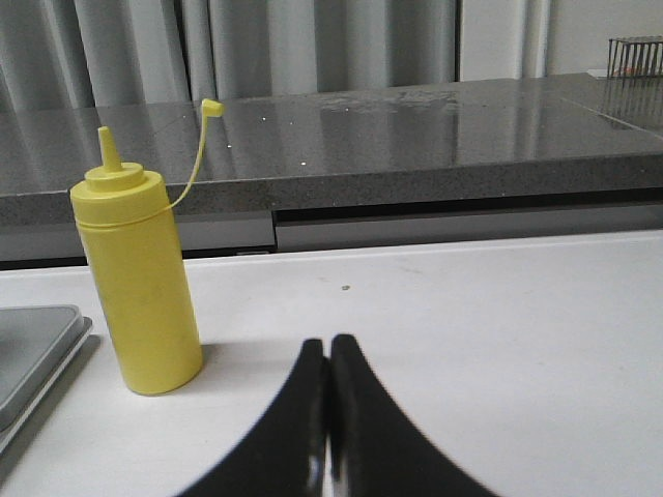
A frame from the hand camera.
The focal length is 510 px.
deeper of the spot at (405, 467) and the spot at (89, 375):
The spot at (89, 375)
farther from camera (the spot at (116, 53) vs the spot at (631, 236)):
The spot at (116, 53)
est. distance the spot at (405, 467) to the spot at (89, 375):
42.2 centimetres
the spot at (377, 227) camera range:
60.9 centimetres
the spot at (348, 409) depth estimate:
8.3 centimetres
the spot at (607, 291) depth estimate:
48.5 centimetres
d(the spot at (607, 291), the spot at (377, 227)):
24.7 centimetres
